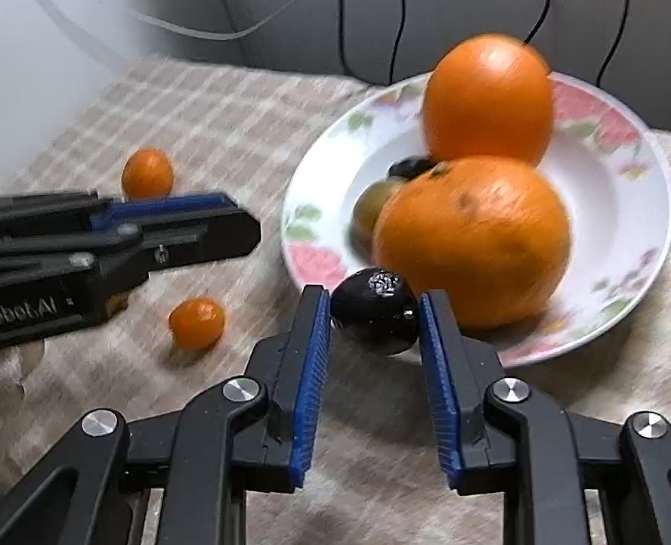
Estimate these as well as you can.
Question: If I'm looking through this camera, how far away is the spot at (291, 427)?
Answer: Roughly 0.079 m.

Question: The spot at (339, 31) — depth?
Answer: Roughly 0.456 m.

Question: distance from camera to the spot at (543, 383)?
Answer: Roughly 0.165 m.

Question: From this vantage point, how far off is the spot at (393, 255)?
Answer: Roughly 0.156 m.

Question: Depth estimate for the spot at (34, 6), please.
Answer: Roughly 0.351 m.

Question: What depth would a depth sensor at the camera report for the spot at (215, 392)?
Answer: Roughly 0.083 m.

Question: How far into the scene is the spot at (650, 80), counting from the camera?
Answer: Roughly 0.297 m.

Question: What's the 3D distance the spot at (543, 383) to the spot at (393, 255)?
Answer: Roughly 0.079 m.

